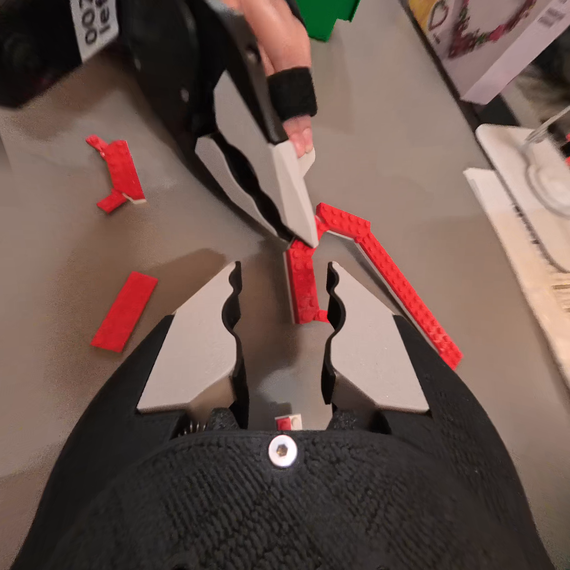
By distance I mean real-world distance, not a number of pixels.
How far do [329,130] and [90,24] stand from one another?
0.202 metres

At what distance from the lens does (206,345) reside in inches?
3.15

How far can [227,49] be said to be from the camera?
10.8 centimetres

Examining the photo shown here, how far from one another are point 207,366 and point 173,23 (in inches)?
6.16

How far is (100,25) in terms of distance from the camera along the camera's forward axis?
4.71 inches

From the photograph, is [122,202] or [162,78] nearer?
[162,78]

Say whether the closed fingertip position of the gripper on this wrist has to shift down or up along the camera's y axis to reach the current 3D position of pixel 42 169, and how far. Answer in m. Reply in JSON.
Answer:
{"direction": "up", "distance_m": 0.065}

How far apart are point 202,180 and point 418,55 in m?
0.415

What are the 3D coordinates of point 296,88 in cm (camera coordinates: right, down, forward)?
(0.6, -10.8, 13.1)

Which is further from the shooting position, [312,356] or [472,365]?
[472,365]

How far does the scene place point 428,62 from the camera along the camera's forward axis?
0.366 metres

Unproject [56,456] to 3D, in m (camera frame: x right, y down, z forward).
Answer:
(-0.112, 0.084, 0.117)

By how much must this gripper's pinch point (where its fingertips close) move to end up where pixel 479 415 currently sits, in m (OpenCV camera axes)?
(0.049, 0.046, -0.093)

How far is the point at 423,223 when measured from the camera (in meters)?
0.246

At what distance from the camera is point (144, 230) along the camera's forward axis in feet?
0.547

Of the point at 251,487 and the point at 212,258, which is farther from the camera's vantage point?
the point at 212,258

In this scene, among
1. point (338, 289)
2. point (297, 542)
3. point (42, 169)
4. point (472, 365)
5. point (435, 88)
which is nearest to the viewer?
point (297, 542)

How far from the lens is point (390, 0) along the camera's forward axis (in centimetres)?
40.4

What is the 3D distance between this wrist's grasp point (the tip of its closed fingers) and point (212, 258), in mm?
57

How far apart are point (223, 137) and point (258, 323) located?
0.122 m

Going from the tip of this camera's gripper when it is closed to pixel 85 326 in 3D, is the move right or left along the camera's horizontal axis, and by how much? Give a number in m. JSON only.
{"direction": "left", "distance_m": 0.116}

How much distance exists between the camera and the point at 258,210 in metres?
0.160

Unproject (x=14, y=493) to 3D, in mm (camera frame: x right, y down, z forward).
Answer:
(-124, 96, 110)

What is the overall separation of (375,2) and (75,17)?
50.1 centimetres

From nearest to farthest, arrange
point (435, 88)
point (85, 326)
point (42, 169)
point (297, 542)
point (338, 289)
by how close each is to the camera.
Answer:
point (297, 542) < point (338, 289) < point (85, 326) < point (42, 169) < point (435, 88)

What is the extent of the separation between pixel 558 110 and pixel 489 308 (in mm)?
4075

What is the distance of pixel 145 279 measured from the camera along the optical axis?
0.153 m
